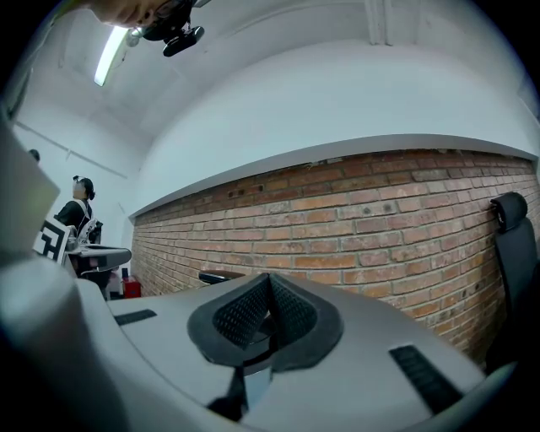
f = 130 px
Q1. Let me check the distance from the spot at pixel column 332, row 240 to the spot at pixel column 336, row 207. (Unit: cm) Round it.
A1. 13 cm

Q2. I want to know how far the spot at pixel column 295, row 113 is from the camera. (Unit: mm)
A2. Somewhere near 481 mm.

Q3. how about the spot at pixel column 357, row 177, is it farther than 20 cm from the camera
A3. yep

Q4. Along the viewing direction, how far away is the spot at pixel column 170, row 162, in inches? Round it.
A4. About 39 in.

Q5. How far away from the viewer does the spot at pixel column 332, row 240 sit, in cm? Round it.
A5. Depth: 44 cm.

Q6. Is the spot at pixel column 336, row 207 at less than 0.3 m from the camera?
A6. nope

